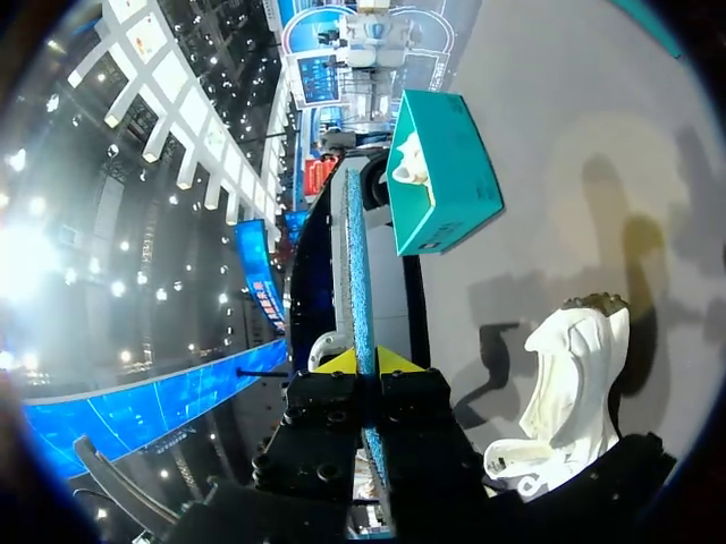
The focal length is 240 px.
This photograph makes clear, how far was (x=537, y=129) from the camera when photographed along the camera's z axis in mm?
248

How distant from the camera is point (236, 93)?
5174mm

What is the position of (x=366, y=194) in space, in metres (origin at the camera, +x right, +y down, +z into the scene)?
(-0.019, -0.826, 2.899)

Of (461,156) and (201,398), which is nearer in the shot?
(461,156)

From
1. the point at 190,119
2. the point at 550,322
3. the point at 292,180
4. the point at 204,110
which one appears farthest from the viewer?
the point at 292,180

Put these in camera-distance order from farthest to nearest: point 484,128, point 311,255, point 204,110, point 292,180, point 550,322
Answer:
1. point 292,180
2. point 204,110
3. point 311,255
4. point 484,128
5. point 550,322

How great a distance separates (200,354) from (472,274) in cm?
636.1

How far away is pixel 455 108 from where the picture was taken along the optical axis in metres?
0.424

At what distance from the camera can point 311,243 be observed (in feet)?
9.120

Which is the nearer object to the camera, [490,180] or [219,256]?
[490,180]

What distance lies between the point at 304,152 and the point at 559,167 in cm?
738.7

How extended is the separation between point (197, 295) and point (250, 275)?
5.002ft

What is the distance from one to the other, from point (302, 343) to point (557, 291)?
275.5 cm

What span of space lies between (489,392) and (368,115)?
6377 millimetres

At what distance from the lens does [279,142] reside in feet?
21.908

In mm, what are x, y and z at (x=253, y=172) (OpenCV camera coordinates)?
(-3399, -2616, 6214)

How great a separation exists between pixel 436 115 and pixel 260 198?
708.1 centimetres

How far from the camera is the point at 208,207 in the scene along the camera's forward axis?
502.0cm

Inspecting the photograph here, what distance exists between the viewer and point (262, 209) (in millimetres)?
6515

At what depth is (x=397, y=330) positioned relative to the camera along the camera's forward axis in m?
2.590

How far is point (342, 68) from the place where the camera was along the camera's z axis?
4546 mm

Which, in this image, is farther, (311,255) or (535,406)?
(311,255)

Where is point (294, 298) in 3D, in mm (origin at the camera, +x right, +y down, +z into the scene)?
(-861, 435, 2686)
